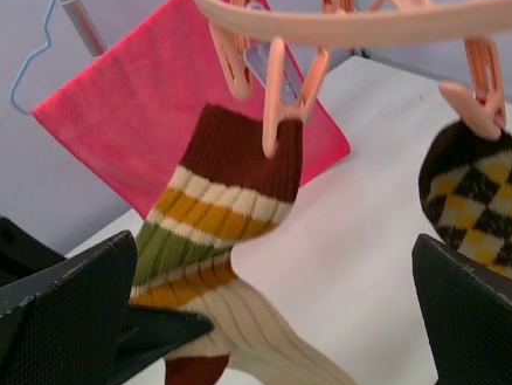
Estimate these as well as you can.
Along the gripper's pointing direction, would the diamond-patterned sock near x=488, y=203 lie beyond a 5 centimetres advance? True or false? true
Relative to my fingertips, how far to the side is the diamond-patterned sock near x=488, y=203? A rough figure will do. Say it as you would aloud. right by twelve centimetres
